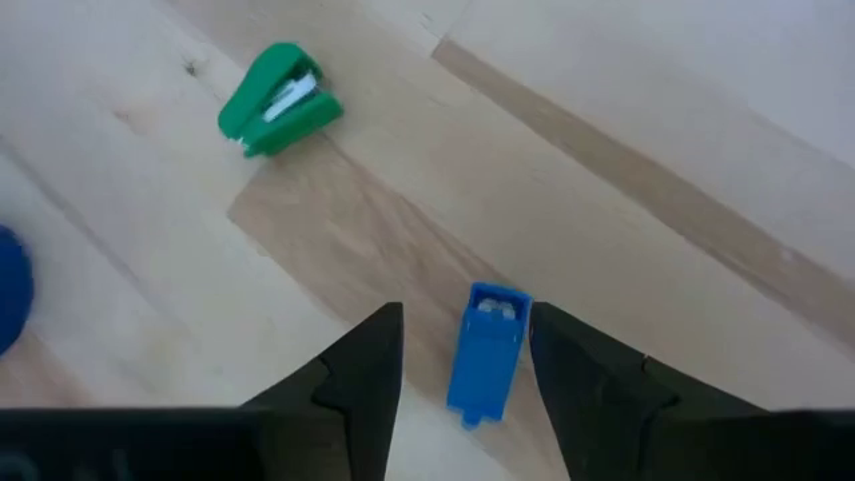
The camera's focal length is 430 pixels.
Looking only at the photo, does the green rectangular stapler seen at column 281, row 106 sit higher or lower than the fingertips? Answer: higher
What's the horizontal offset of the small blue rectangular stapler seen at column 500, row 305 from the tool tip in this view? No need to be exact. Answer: 0.01 m to the right
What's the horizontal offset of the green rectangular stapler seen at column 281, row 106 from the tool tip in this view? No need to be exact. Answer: 0.06 m to the left
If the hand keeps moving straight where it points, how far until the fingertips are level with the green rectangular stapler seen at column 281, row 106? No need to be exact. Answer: 0.06 m
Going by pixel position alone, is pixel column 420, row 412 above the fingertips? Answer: no
